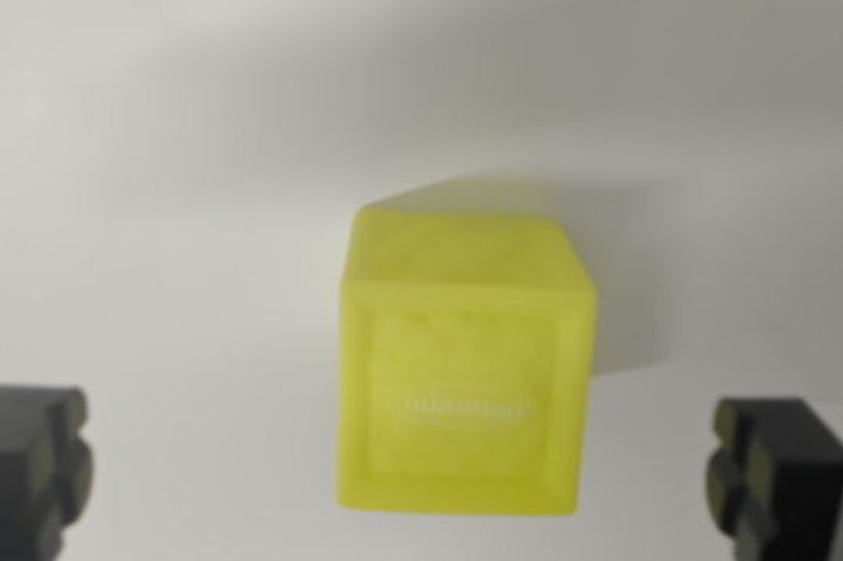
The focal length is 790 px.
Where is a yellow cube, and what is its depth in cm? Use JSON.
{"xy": [469, 311], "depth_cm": 16.7}
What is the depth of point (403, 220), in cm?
20.8
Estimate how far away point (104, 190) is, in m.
0.214
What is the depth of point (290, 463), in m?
0.237
